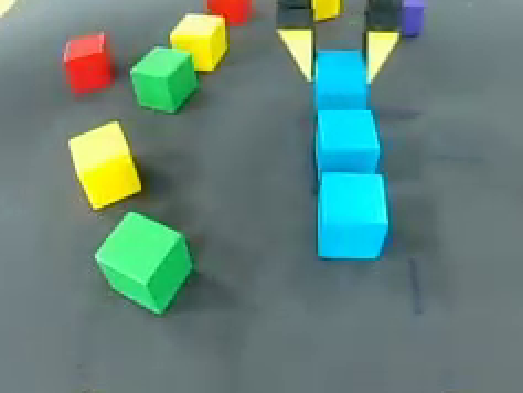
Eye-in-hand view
In a list sorted by increasing x-coordinate, would an object exactly at the image centre come before or after the blue cube at column 349, row 199? Answer: Before.
If this photo were rotated a quarter turn anticlockwise, which part would the small yellow cube at column 100, row 151 end up in, bottom or top? Answer: Bottom.
Counting objects from the left edge of the photo, would the blue cube at column 349, row 199 be counted before the small yellow cube at column 100, row 151? Answer: No.
